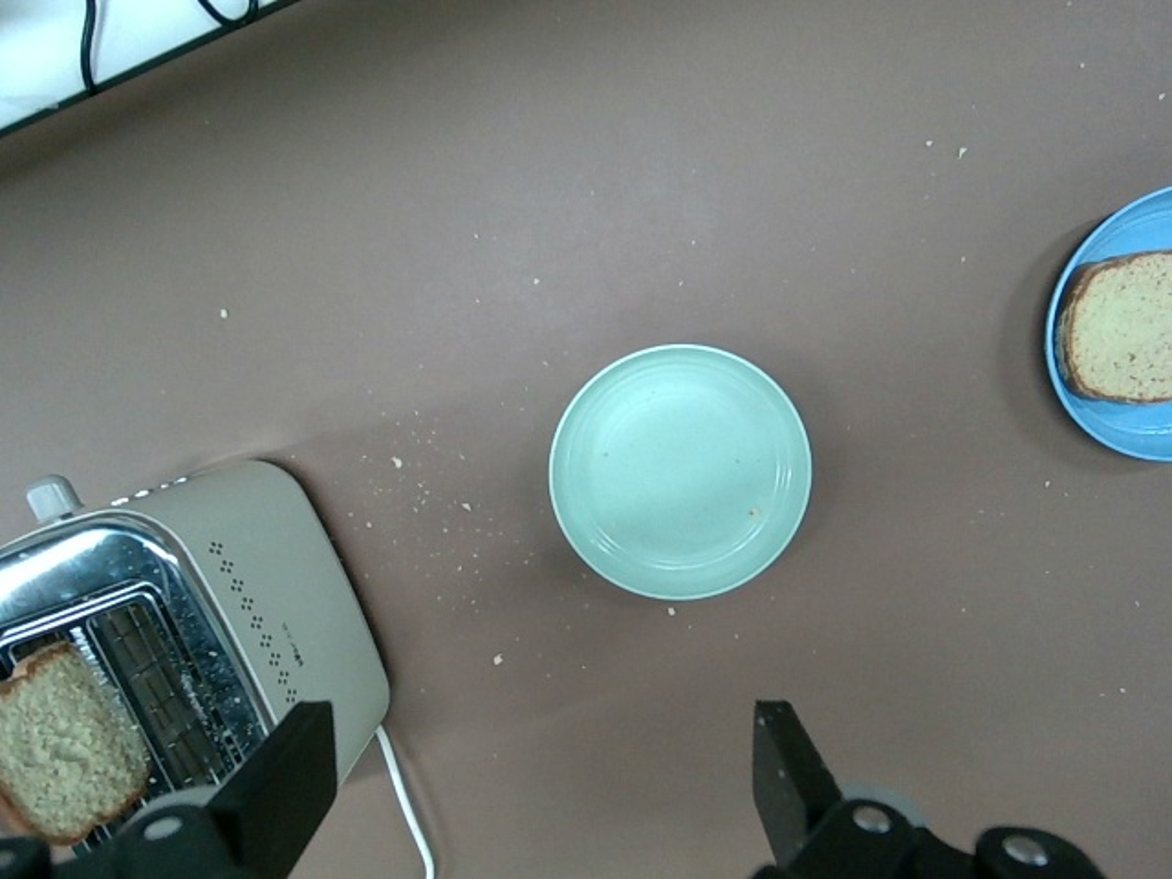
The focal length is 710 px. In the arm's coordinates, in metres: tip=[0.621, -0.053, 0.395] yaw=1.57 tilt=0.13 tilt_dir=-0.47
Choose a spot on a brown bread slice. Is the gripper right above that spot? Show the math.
Brown bread slice: at (65, 737)
Going straight down, the gripper lands at: (608, 424)
Gap right in the picture ≈ -0.309 m
Gap up in the picture ≈ -0.147 m
Picture right, in the arm's axes = (cos(yaw), sin(yaw)) = (cos(1.57), sin(1.57)) = (0.001, 1.000)
Picture up, in the arm's axes = (-sin(yaw), cos(yaw)) = (-1.000, 0.001)
Move = gap right × picture right + gap up × picture up = -0.309 × (0.001, 1.000) + (-0.147) × (-1.000, 0.001) = (0.147, -0.309) m
Goal = tip + move = (0.621, -0.053) + (0.147, -0.309) = (0.768, -0.362) m
Distance to move = √(0.147² + (-0.309)²) = 0.342 m
Lined up (within 0.02 m)? 0.342 ≥ 0.02, so no
